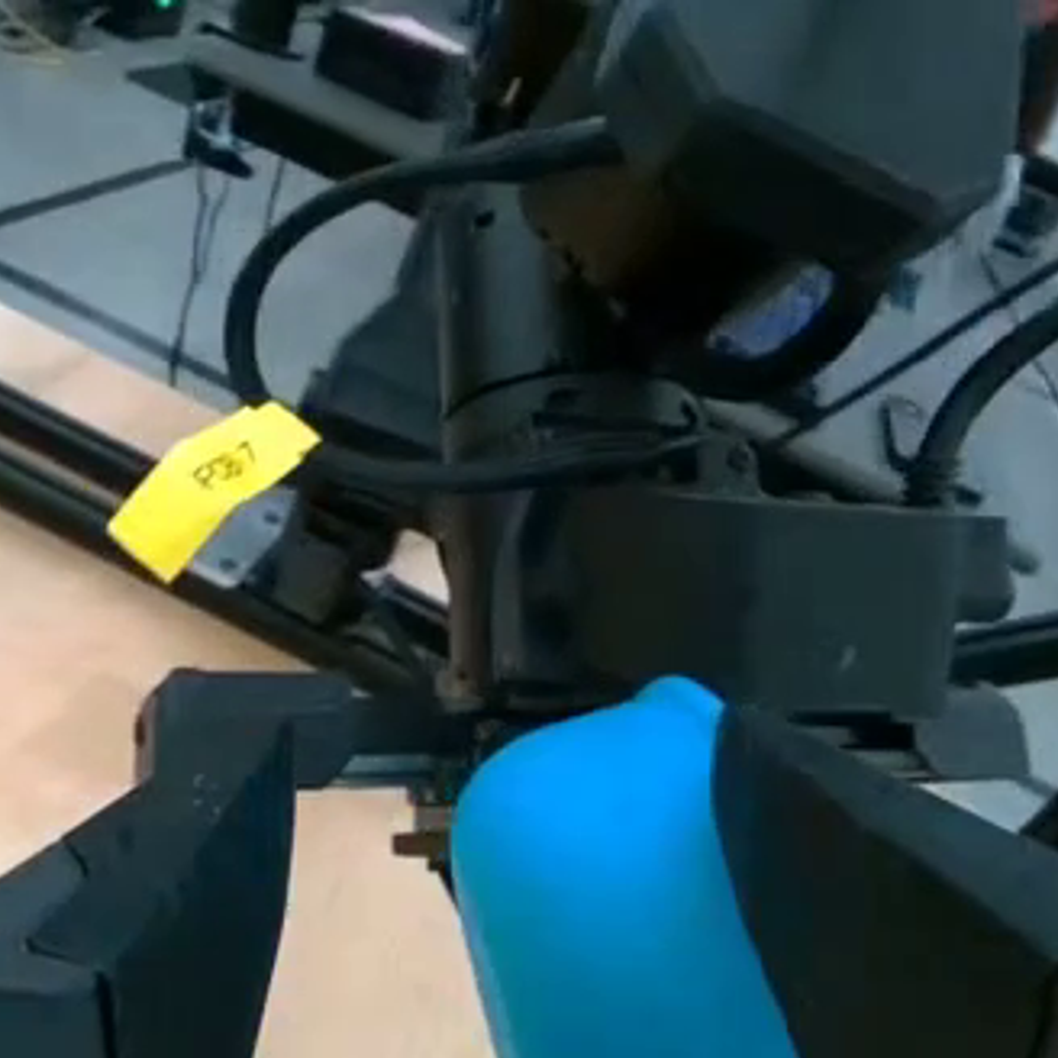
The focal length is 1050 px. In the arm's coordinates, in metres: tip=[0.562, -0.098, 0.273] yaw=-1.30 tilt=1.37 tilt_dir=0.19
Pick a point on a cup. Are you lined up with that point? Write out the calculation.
Cup: pixel (624, 920)
Where the gripper would land, going straight down: (464, 843)
Gap right in the picture ≈ 0.016 m
Gap up in the picture ≈ -0.010 m
Picture right, in the arm's axes = (cos(yaw), sin(yaw)) = (cos(-1.30), sin(-1.30)) = (0.267, -0.964)
Picture up, in the arm's axes = (-sin(yaw), cos(yaw)) = (0.964, 0.267)
Move = gap right × picture right + gap up × picture up = 0.016 × (0.267, -0.964) + (-0.010) × (0.964, 0.267) = (-0.005, -0.018) m
New position = tip + move = (0.562, -0.098) + (-0.005, -0.018) = (0.557, -0.116) m
Length of the move = √((-0.005)² + (-0.018)²) = 0.019 m
Lined up (within 0.02 m)? 0.019 < 0.02, so yes
